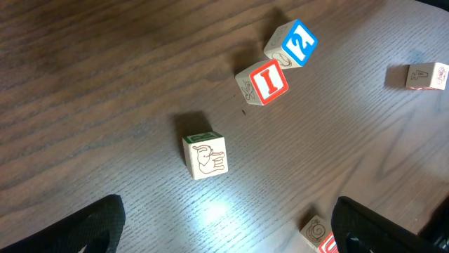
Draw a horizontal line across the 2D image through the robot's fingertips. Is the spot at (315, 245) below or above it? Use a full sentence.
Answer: In the 2D image, the spot at (315, 245) is below the robot's fingertips.
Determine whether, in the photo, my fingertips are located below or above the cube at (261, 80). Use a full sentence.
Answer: The fingertips appear below the cube at (261, 80) in the photo.
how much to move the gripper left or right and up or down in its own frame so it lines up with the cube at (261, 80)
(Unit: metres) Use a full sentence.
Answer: The alignment correction needed for the cube at (261, 80) in the gripper frame is 0.030 metres right and 0.024 metres up.
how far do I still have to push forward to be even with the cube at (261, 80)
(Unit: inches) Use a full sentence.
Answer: The gripper's remaining advance to be level with the cube at (261, 80) is 4.5 inches.
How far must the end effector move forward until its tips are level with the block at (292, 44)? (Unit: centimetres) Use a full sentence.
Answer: The fingertips would draw level with the block at (292, 44) after a forward move of 13.3 centimetres.
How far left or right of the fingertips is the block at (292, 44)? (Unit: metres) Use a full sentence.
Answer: The arm's lateral step to align the jaws with the block at (292, 44) is 0.057 metres right.
